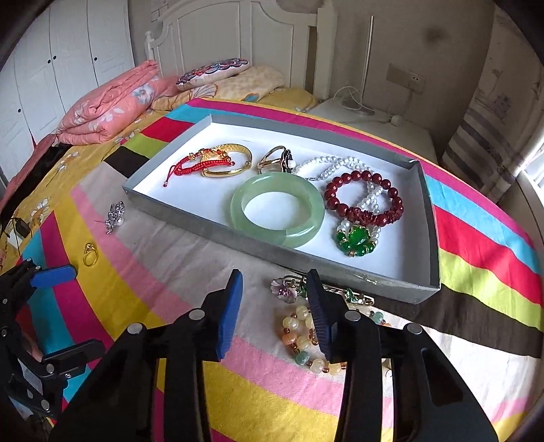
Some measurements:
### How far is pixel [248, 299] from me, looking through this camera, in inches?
Close to 5.5 in.

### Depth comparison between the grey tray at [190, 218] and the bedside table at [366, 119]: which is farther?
The more distant is the bedside table.

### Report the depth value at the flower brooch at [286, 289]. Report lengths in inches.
Approximately 5.3 in.

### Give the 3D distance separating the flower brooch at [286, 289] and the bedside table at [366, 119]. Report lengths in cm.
Close to 80.4 cm.

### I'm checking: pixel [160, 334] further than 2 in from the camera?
yes

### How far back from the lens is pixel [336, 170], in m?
Estimated at 0.221 m.

